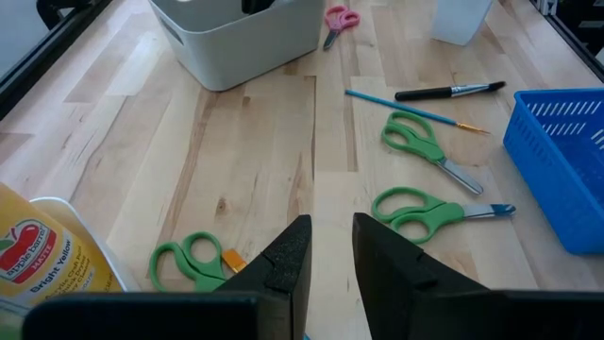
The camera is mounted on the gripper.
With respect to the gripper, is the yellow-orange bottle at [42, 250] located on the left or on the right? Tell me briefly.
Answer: To line up with the yellow-orange bottle at [42, 250], the gripper must shift left.
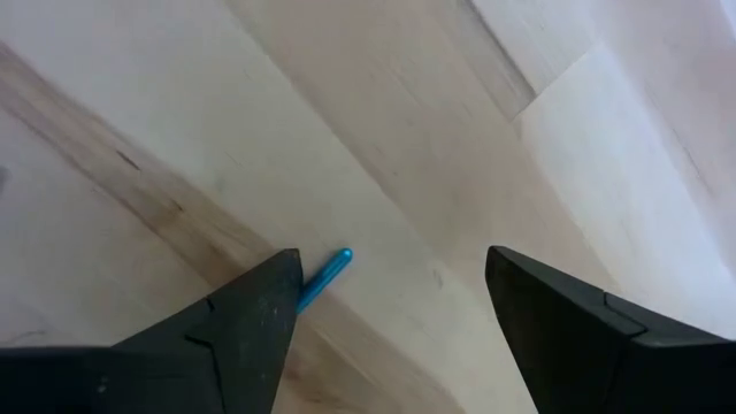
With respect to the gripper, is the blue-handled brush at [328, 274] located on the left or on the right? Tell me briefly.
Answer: To line up with the blue-handled brush at [328, 274], the gripper must shift left.
